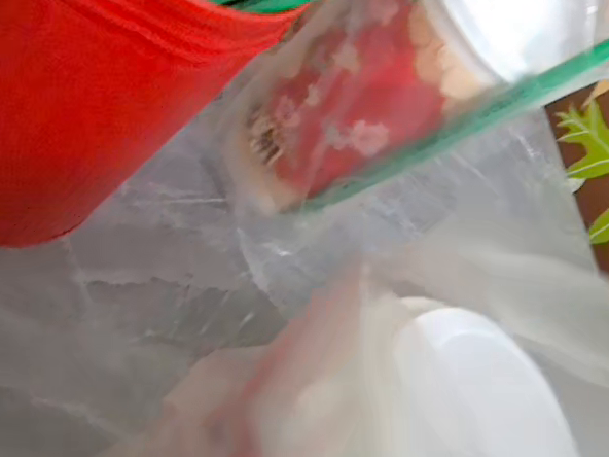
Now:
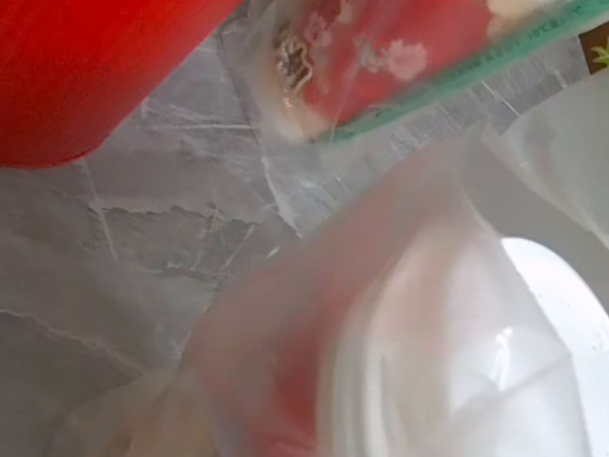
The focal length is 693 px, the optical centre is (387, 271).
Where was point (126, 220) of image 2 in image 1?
[106, 292]
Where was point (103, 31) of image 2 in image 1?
[87, 126]
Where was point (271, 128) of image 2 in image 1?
[245, 200]
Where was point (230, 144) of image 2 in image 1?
[207, 217]
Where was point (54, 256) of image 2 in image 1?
[38, 328]
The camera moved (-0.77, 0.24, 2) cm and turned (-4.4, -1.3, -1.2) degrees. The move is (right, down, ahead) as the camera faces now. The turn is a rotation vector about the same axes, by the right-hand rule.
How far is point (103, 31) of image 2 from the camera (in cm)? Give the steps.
Match in image 1: (87, 126)
Lens distortion: small, but non-square pixels can throw off triangulation
Estimated depth: about 19.8 cm
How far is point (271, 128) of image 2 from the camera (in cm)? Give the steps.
Match in image 1: (245, 200)
Lens distortion: small, but non-square pixels can throw off triangulation
Estimated depth: about 36.1 cm
